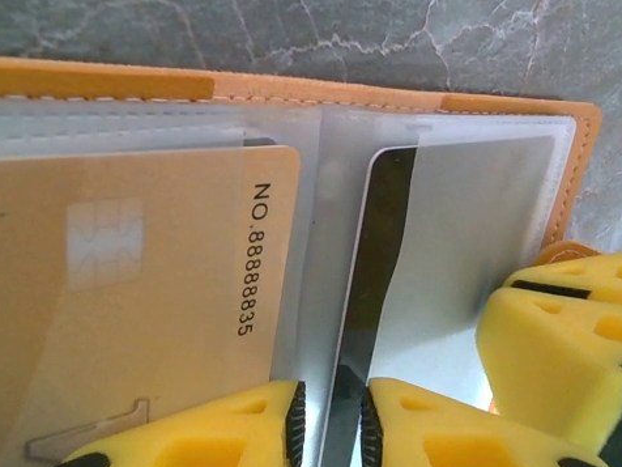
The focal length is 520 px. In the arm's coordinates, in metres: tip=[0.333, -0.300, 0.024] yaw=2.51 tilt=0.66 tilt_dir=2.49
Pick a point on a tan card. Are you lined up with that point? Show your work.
Tan card: at (97, 294)
Going straight down, the gripper lands at: (322, 392)
Offset right in the image ≈ -0.032 m
Offset up in the image ≈ 0.037 m
Image right, in the arm's axes = (cos(yaw), sin(yaw)) = (cos(2.51), sin(2.51)) = (-0.807, 0.590)
Image up, in the arm's axes = (-sin(yaw), cos(yaw)) = (-0.590, -0.807)
Move = offset right × image right + offset up × image up = -0.032 × (-0.807, 0.590) + 0.037 × (-0.590, -0.807) = (0.004, -0.049) m
Target = tip + move = (0.333, -0.300) + (0.004, -0.049) = (0.337, -0.349) m
Distance to move = √(0.004² + (-0.049)²) = 0.049 m
Lined up (within 0.02 m)? 0.049 ≥ 0.02, so no
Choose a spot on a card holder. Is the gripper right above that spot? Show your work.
Card holder: at (459, 182)
Going straight down, the gripper lands at: (322, 392)
Offset right in the image ≈ 0.036 m
Offset up in the image ≈ 0.032 m
Image right, in the arm's axes = (cos(yaw), sin(yaw)) = (cos(2.51), sin(2.51)) = (-0.807, 0.590)
Image up, in the arm's axes = (-sin(yaw), cos(yaw)) = (-0.590, -0.807)
Move = offset right × image right + offset up × image up = 0.036 × (-0.807, 0.590) + 0.032 × (-0.590, -0.807) = (-0.048, -0.005) m
Target = tip + move = (0.333, -0.300) + (-0.048, -0.005) = (0.285, -0.305) m
Distance to move = √((-0.048)² + (-0.005)²) = 0.048 m
Lined up (within 0.02 m)? 0.048 ≥ 0.02, so no
